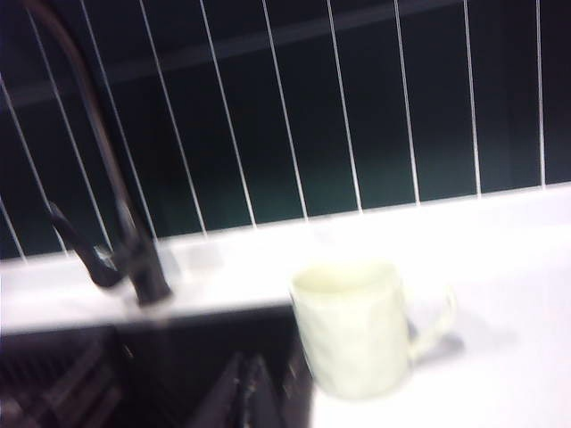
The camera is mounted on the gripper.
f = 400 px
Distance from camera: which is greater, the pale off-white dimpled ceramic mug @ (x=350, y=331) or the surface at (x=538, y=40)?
the surface at (x=538, y=40)
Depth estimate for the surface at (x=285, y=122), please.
approx. 0.536 meters
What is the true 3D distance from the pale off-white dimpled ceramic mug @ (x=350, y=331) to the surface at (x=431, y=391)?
approx. 0.081 meters
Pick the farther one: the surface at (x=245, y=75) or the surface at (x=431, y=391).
the surface at (x=245, y=75)
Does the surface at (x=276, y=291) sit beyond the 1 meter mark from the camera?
nope
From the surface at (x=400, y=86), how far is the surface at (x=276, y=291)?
approx. 0.298 meters
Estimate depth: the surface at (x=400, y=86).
approx. 0.504 meters
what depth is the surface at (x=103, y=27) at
approx. 0.529 meters
